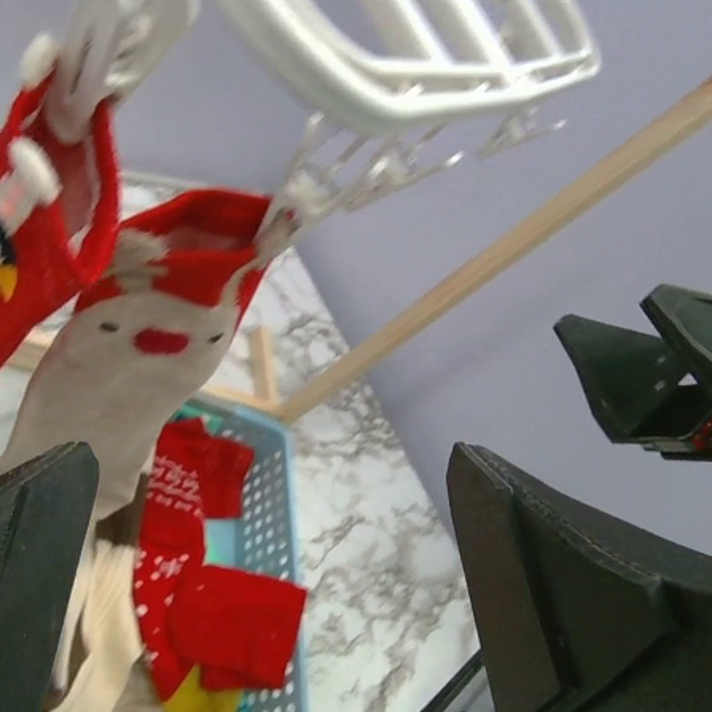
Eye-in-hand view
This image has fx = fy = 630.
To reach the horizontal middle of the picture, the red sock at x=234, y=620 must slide right.
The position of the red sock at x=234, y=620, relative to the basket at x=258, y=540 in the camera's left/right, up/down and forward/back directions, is 12 millimeters left, 35 millimeters down and 103 millimeters back.
